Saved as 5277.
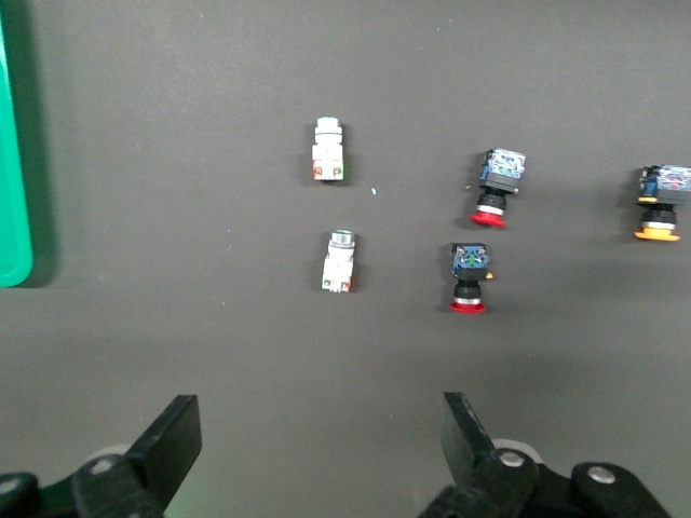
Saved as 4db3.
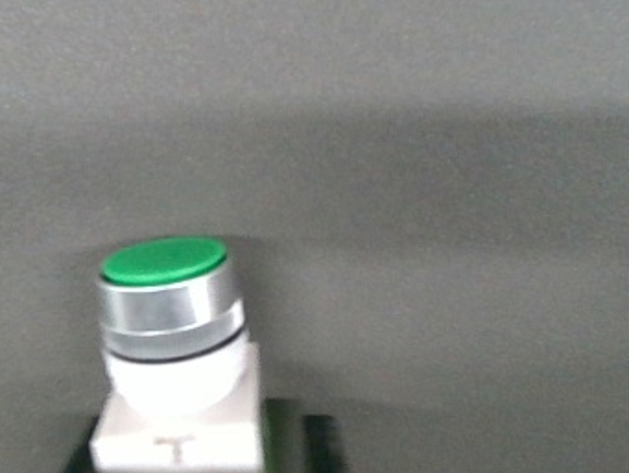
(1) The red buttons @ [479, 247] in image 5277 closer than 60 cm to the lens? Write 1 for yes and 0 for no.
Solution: 1
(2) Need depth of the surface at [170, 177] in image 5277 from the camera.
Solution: 46.3 cm
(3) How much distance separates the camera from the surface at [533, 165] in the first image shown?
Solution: 45.1 cm
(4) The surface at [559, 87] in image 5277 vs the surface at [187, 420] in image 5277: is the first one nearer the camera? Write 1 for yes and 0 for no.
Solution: 0
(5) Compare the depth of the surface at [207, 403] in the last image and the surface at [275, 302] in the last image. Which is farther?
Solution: the surface at [275, 302] in the last image
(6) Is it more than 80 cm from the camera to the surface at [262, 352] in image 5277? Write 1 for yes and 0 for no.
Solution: 0
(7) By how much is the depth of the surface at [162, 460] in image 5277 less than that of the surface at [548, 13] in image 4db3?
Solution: 2.7 cm
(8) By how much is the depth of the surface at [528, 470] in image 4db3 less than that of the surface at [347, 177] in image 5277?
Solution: 28.1 cm
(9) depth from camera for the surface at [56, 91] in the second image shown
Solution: 14.5 cm
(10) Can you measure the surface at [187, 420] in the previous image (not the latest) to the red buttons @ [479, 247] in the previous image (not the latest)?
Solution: 36.4 cm
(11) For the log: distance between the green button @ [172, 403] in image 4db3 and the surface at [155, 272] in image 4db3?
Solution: 2.5 cm
